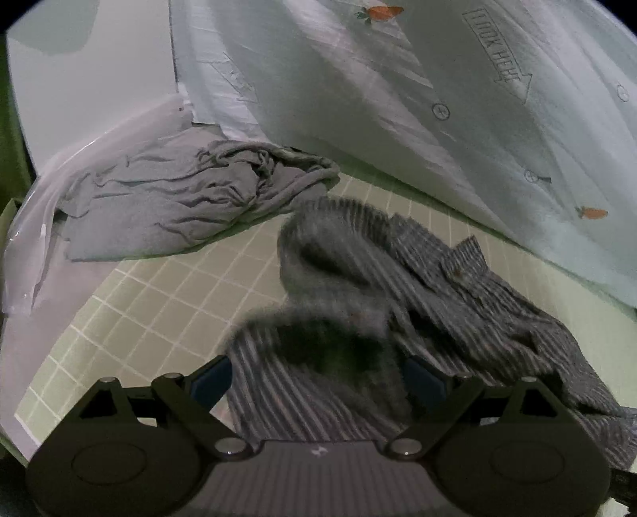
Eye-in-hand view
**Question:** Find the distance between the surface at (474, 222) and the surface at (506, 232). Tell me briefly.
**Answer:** It's about 0.070 meters.

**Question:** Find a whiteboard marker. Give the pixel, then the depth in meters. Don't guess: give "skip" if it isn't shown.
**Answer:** skip

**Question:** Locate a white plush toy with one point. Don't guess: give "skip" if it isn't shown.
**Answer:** skip

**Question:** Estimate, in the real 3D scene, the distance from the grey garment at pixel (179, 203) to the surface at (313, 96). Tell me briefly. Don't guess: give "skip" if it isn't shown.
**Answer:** Looks like 0.288 meters.

